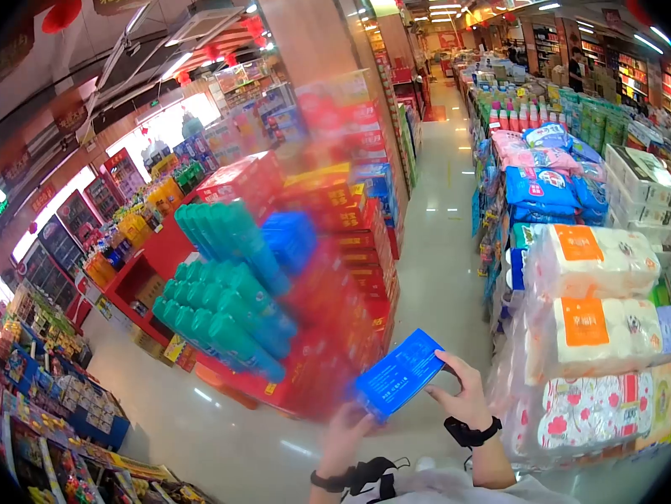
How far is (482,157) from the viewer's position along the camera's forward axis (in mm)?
1606

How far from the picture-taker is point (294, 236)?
2.328ft

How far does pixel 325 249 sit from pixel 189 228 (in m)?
0.433

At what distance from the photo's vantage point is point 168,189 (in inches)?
79.53

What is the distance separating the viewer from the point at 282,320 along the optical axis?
0.660 m

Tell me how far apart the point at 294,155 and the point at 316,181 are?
0.650 m

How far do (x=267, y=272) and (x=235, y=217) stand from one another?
165 mm

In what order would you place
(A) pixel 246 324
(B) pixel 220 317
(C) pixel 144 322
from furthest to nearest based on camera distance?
1. (C) pixel 144 322
2. (A) pixel 246 324
3. (B) pixel 220 317

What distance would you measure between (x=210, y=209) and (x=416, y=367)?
0.567 meters

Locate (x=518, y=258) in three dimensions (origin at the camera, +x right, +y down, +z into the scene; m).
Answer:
(0.680, 0.022, 0.781)

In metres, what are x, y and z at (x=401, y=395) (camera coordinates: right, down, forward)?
(0.090, 0.196, 0.305)

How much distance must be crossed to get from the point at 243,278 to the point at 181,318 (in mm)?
194

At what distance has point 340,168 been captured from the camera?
1149 millimetres

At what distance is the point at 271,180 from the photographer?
1.114 metres

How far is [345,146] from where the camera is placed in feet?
5.250

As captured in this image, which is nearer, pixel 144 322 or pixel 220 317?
pixel 220 317

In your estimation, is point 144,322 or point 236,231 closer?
point 236,231

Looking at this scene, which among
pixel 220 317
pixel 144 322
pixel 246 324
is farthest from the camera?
pixel 144 322

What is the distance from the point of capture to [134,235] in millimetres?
1722

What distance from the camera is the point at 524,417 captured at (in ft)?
1.393

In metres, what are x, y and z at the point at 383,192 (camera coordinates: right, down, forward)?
(0.329, -0.408, 1.723)

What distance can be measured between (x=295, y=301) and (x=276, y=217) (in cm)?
25.6
